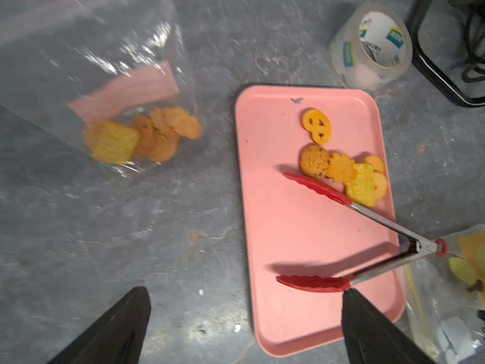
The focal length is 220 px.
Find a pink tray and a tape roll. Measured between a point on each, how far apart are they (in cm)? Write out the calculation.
Pink tray: pixel (307, 237), depth ≈ 28.3 cm
Tape roll: pixel (371, 35), depth ≈ 33.1 cm
Difference across the image ≈ 30.1 cm
Depth difference = 33.1 − 28.3 = 4.8 cm
Distance = √(difference across the image² + depth difference²) = √(30.1² + 4.8²) = 30.5 cm
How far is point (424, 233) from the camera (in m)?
0.338
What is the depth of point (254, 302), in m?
0.250
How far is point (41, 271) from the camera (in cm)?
21.2
